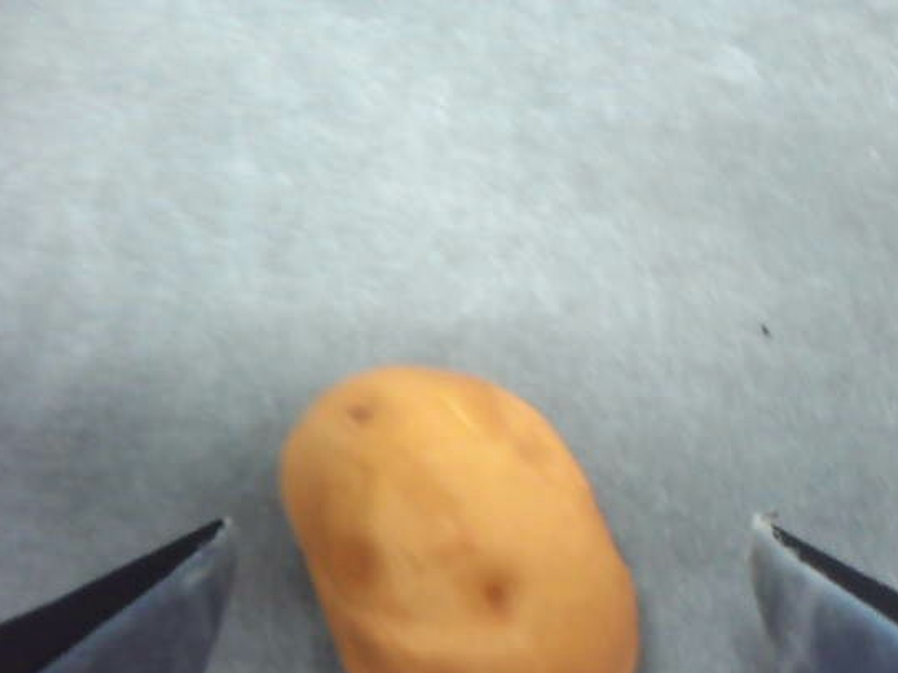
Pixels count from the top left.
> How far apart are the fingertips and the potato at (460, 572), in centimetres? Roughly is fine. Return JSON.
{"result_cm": 1}
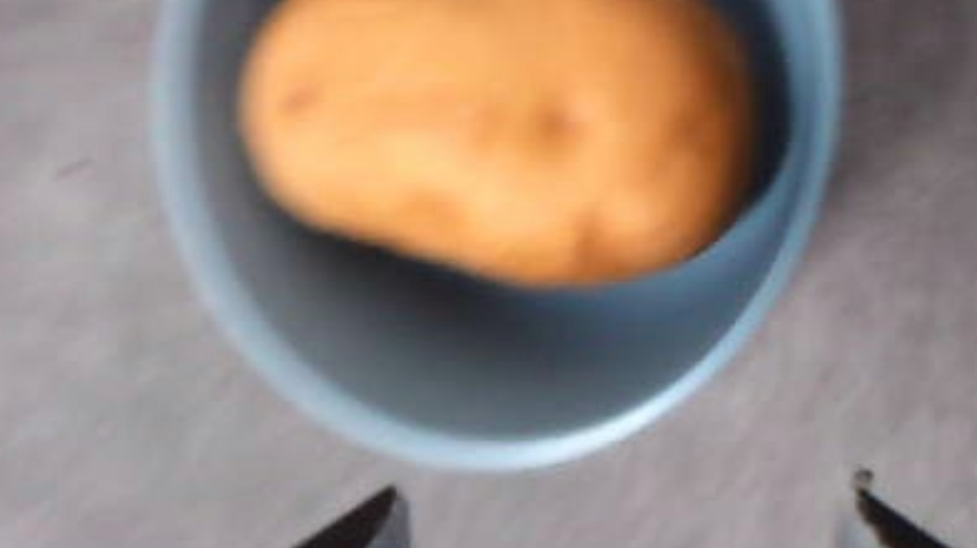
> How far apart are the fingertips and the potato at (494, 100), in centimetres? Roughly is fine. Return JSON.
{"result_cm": 7}
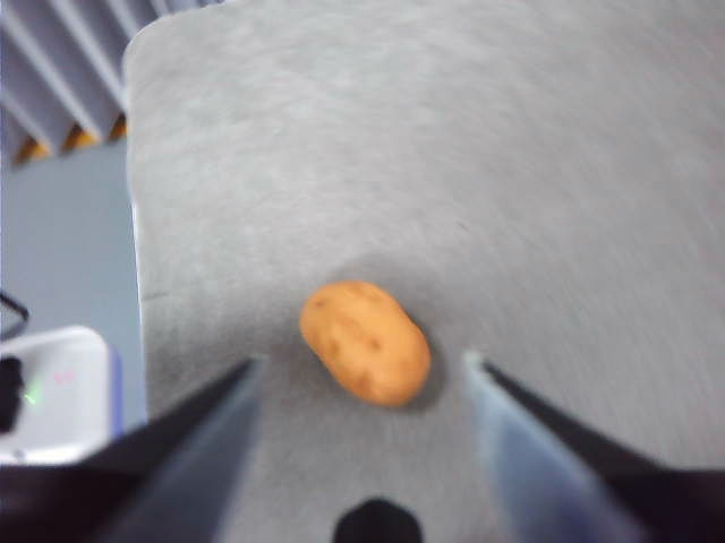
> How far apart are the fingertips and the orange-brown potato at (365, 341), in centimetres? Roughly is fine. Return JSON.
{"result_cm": 16}
